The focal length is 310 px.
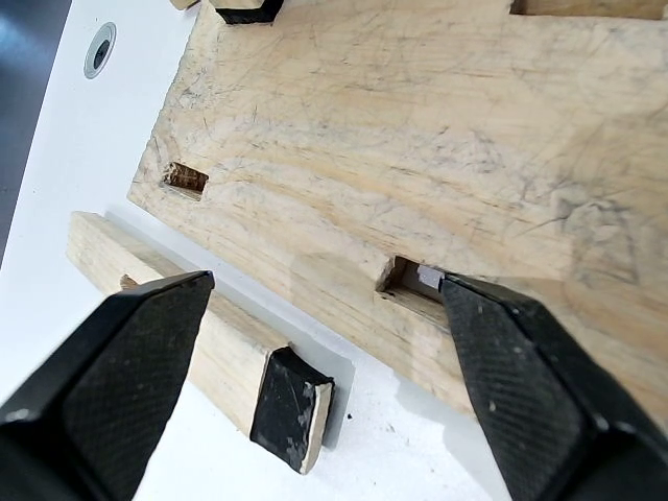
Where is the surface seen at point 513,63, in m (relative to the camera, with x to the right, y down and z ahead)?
(0.056, -0.064, 0.099)

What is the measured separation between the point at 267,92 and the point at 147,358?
12.6cm

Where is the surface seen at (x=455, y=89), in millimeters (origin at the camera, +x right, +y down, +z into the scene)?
(41, -60, 106)

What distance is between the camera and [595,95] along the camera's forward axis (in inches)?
3.49

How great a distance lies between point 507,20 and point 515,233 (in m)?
0.070

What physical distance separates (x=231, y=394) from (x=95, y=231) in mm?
153

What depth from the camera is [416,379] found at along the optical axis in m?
0.102

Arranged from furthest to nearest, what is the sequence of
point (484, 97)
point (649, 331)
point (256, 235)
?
1. point (256, 235)
2. point (484, 97)
3. point (649, 331)

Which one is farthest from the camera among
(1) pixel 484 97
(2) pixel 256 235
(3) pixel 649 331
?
(2) pixel 256 235

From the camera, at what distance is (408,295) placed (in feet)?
0.369

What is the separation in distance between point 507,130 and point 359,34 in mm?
72

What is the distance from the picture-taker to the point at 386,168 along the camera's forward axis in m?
0.114

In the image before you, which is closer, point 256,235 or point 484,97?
point 484,97

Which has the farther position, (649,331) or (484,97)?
(484,97)

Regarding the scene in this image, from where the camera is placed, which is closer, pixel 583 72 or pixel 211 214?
pixel 583 72

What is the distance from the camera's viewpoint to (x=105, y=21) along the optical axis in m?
0.284

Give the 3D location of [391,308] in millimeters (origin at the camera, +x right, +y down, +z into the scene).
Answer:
(20, 14, 109)

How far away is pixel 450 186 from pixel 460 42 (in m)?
0.052

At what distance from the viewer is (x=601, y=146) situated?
0.088 meters

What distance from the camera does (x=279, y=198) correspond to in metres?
0.133

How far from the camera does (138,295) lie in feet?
0.224

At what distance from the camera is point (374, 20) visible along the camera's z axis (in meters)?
0.123

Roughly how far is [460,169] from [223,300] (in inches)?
4.85
